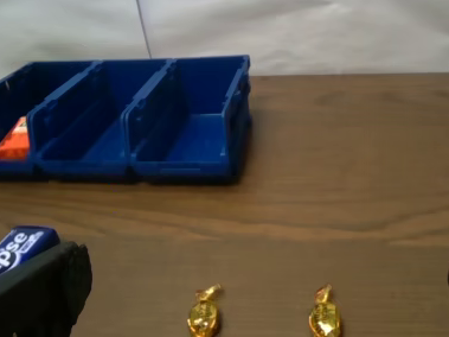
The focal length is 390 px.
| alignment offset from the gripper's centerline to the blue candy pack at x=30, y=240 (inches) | left by 8 / down by 6 |
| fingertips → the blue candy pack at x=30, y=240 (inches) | 11 |
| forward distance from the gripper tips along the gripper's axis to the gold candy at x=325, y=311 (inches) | 4 |
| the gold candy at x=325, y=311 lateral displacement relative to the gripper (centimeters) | right by 3 |
